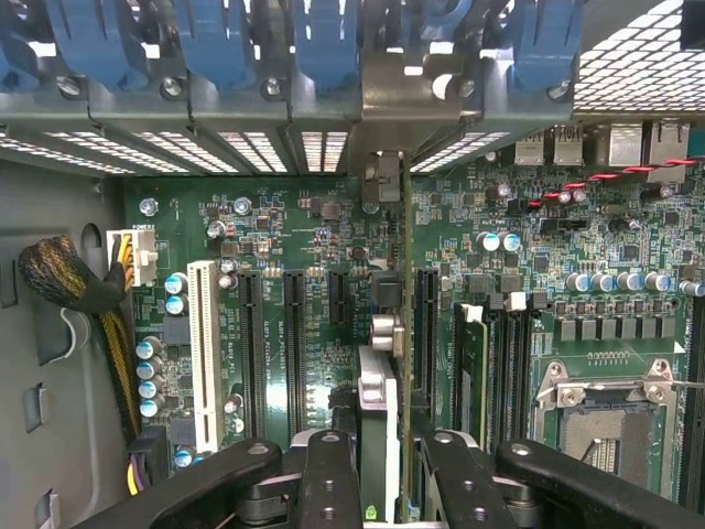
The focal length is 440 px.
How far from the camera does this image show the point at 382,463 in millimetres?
128

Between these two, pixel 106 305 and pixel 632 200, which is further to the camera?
pixel 632 200

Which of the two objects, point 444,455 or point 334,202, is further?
point 334,202

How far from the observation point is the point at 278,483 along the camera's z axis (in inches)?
3.68

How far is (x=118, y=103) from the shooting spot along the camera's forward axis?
0.087 meters

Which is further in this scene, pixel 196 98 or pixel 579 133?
pixel 579 133

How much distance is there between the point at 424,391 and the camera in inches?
8.20

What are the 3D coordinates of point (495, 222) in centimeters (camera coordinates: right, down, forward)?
(6.8, -2.3, 20.6)

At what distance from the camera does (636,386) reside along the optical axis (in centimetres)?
21.1

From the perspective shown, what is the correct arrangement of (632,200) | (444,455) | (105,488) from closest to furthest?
(444,455)
(105,488)
(632,200)

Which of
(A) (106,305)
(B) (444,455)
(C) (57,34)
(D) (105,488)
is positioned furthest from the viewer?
(D) (105,488)

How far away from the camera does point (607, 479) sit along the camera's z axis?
86 mm

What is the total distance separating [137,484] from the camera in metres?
0.175

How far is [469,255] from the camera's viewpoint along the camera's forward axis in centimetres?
20.7

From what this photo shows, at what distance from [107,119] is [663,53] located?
0.135m

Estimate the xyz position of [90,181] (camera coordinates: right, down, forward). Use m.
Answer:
(-0.106, -0.036, 0.175)

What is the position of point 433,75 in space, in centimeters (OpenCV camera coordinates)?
(1.7, -4.1, 9.2)

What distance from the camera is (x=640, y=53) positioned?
11.1cm

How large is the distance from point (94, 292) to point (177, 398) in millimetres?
85

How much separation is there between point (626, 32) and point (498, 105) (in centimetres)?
3.7

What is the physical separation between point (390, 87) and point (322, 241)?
115mm

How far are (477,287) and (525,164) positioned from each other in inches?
2.32

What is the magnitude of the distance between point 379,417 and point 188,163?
0.109 meters
